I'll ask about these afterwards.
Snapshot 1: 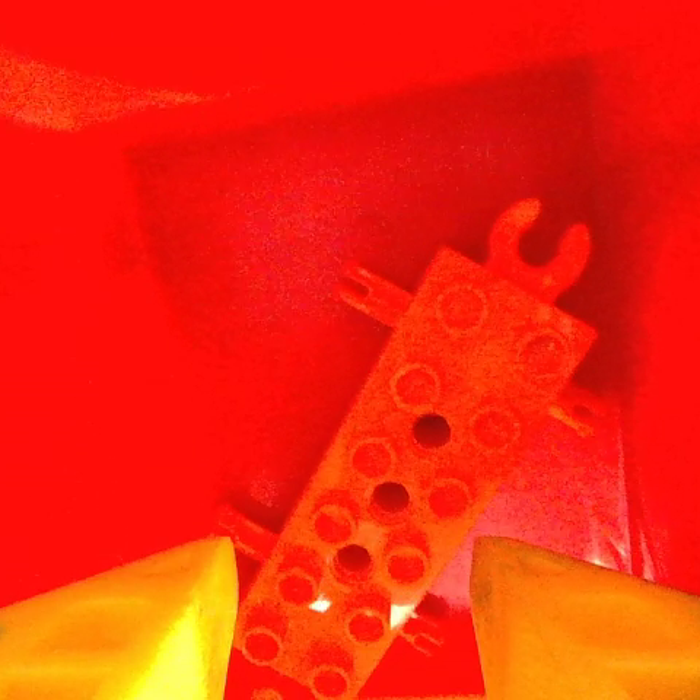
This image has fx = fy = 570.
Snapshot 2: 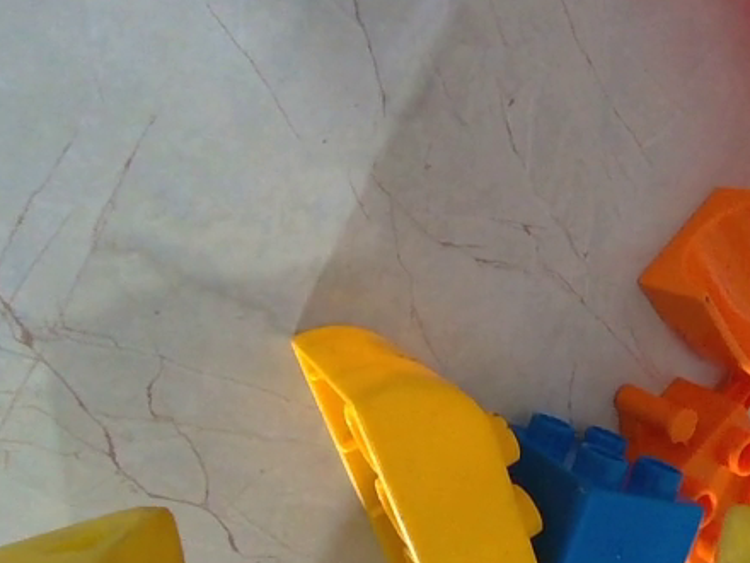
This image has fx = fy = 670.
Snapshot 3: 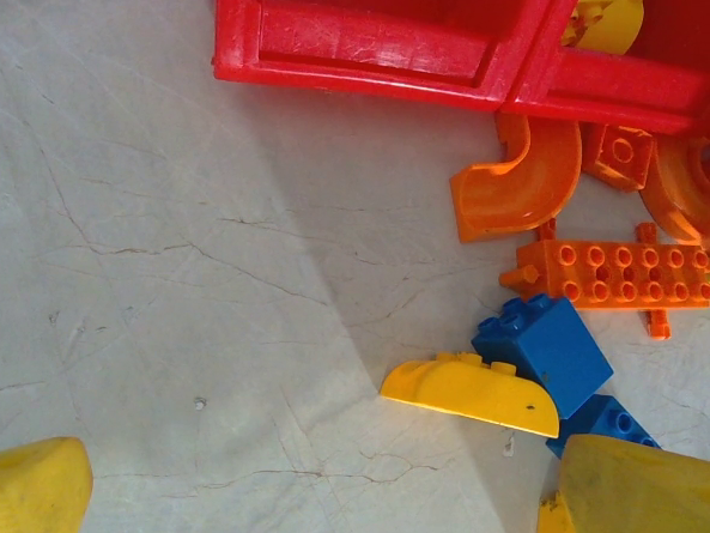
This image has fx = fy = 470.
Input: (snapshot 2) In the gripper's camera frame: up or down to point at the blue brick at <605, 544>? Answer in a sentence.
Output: Judging by the wrist camera, the tool tip reaches alignment with the blue brick at <605, 544> by moving down.
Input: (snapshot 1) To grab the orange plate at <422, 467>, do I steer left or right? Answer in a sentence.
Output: The orange plate at <422, 467> is positioned to the gripper's right.
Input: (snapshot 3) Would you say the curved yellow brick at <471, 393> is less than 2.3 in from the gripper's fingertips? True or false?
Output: false
